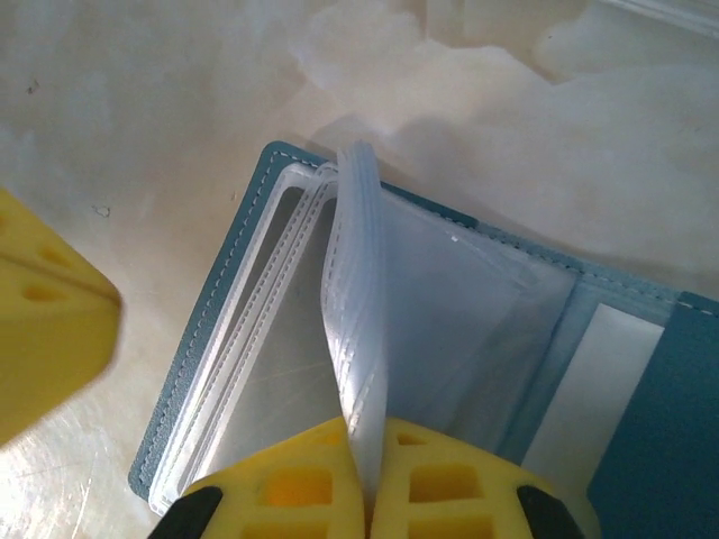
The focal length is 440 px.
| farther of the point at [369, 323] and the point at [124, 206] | the point at [124, 206] |
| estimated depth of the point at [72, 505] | 133 mm |
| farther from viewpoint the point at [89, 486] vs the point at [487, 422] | the point at [89, 486] |
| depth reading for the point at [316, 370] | 112 mm |
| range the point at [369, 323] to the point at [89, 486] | 114 mm |
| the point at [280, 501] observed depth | 71 mm |
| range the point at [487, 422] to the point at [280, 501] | 49 mm |
